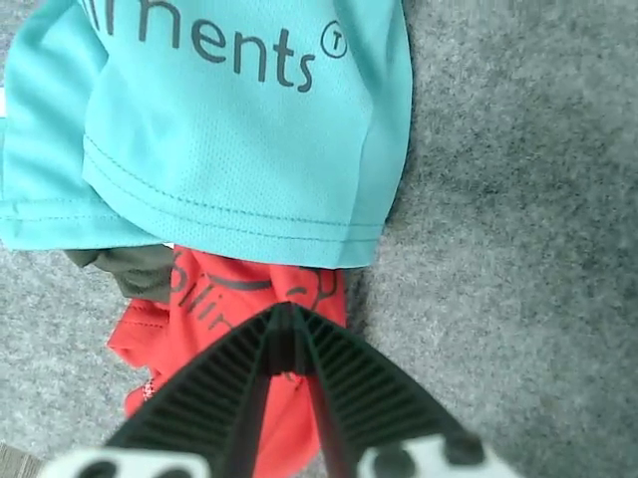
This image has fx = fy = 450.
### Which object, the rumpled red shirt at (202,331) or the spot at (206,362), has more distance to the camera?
The rumpled red shirt at (202,331) is further away.

